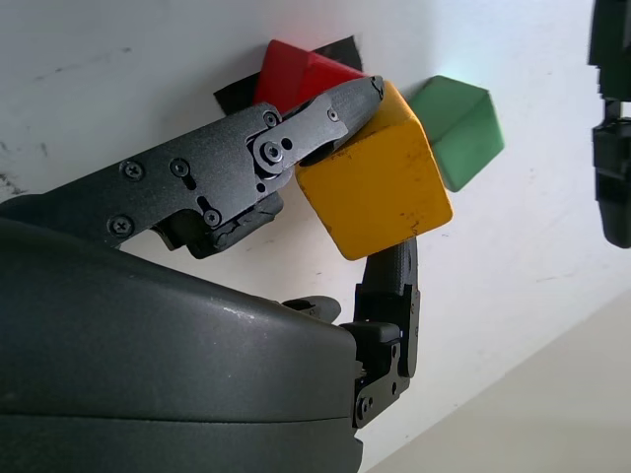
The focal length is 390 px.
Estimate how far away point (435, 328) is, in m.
0.387
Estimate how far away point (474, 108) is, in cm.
20.5
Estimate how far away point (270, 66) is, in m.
0.183
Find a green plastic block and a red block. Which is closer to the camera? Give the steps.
Green plastic block: pixel (455, 110), depth: about 21.1 cm
Red block: pixel (297, 74), depth: about 16.1 cm
Depths: 16.1 < 21.1
Closer: red block
